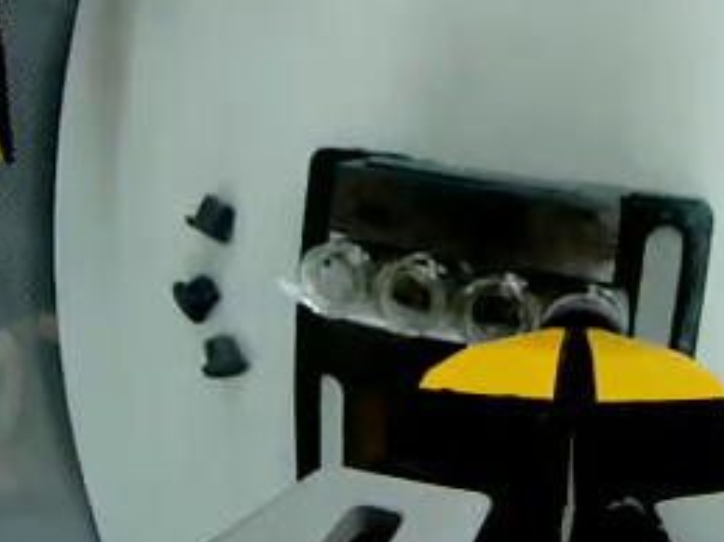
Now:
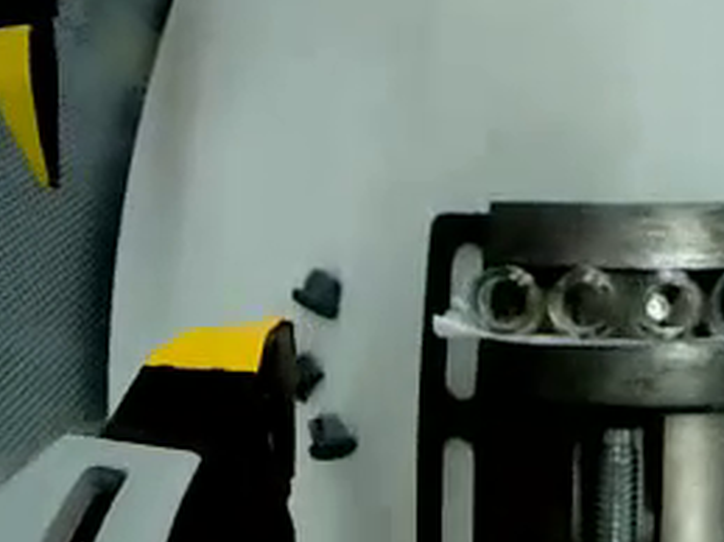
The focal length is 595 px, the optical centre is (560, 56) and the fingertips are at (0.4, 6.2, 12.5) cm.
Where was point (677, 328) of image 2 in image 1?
[502, 325]
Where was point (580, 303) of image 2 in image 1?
[410, 287]
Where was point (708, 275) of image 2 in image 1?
[543, 278]
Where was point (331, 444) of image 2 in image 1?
[225, 364]
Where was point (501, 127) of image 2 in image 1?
[418, 67]
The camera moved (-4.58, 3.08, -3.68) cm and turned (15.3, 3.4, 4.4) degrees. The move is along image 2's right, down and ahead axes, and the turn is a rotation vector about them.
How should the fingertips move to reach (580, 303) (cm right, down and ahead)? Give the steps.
Same point in image 1: (410, 287)
Lens distortion: significant, but it mostly cancels in the depth
Corrected for the turn = (410, 287) rotated by (-15.3, -3.4, -4.4) degrees = (372, 519)
Parallax in y = 519 - 303 = 216 px
Pixels from centre = 519 - 56 = 463 px
Depth = (focal length · move down - pixels from centre · move ahead) / parallax = (595 · 3.08 - 463 · (-3.68)) / 216 = (1832.6 - (-1703.84)) / 216 = 3536.44 / 216 = 16.4 cm
Right of the camera ≈ 0.6 cm
Down from the camera ≈ 7.2 cm
From the fingertips = (right, down, depth) - fingertips = (0.6, 7.2, 16.4) - (0.4, 6.2, 12.5) = (0.2, 1.0, 3.9) cm
Would closing now pinch that exact spot? no
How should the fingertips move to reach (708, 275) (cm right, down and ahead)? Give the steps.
Same point in image 1: (543, 278)
Lens distortion: significant, but it mostly cancels in the depth
Corrected for the turn = (543, 278) rotated by (-15.3, -3.4, -4.4) degrees = (529, 488)
Parallax in y = 488 - 275 = 213 px
Pixels from centre = 488 - 56 = 432 px
Depth = (focal length · move down - pixels from centre · move ahead) / parallax = (595 · 3.08 - 432 · (-3.68)) / 213 = (1832.6 - (-1589.76)) / 213 = 3422.36 / 213 = 16.1 cm
Right of the camera ≈ 4.3 cm
Down from the camera ≈ 6.4 cm
From the fingertips = (right, down, depth) - fingertips = (4.3, 6.4, 16.1) - (0.4, 6.2, 12.5) = (3.9, 0.2, 3.6) cm
Would closing now pinch that exact spot? no
